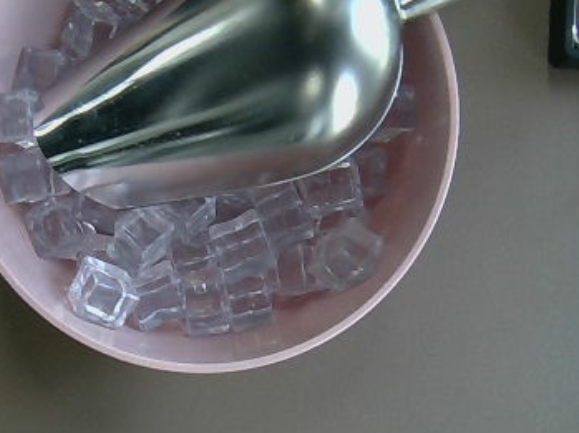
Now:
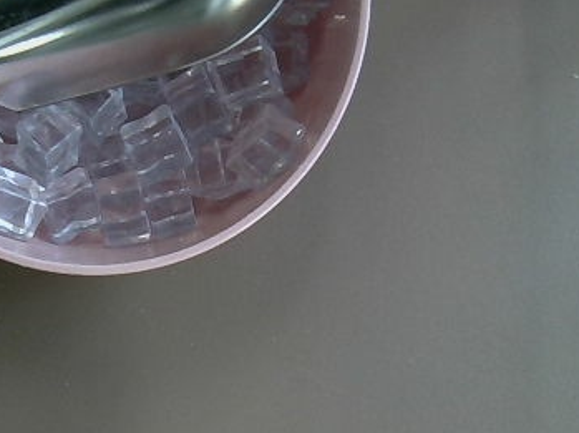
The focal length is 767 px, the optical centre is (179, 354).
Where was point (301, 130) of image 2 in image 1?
[379, 242]
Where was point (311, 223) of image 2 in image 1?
[372, 316]
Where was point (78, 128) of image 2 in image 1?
[171, 227]
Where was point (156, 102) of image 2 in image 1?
[244, 206]
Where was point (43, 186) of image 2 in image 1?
[133, 277]
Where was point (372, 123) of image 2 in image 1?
[435, 227]
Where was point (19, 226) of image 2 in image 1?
[108, 313]
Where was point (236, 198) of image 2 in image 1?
[312, 296]
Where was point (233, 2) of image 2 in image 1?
[331, 131]
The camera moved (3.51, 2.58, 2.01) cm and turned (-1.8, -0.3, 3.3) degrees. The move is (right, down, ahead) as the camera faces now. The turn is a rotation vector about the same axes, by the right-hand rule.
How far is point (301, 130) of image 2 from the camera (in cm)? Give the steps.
In image 1: (379, 242)
Lens distortion: small
Without the rotation = (379, 242) rotated by (1.8, 0.3, -3.3) degrees = (377, 206)
Shift in x = 377 - 301 = 76 px
Pixels from centre = 377 - 179 = 198 px
Depth = (focal length × move right - pixels from centre × move ahead) / shift = (767 × 3.51 - 198 × 2.01) / 76 = (2692.17 - 397.98) / 76 = 2294.19 / 76 = 30.2 cm
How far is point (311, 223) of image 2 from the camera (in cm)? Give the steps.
In image 1: (372, 316)
Lens distortion: small
Without the rotation = (372, 316) rotated by (1.8, 0.3, -3.3) degrees = (374, 281)
Shift in x = 374 - 311 = 63 px
Pixels from centre = 374 - 179 = 195 px
Depth = (focal length × move right - pixels from centre × move ahead) / shift = (767 × 3.51 - 195 × 2.01) / 63 = (2692.17 - 391.95) / 63 = 2300.22 / 63 = 36.5 cm
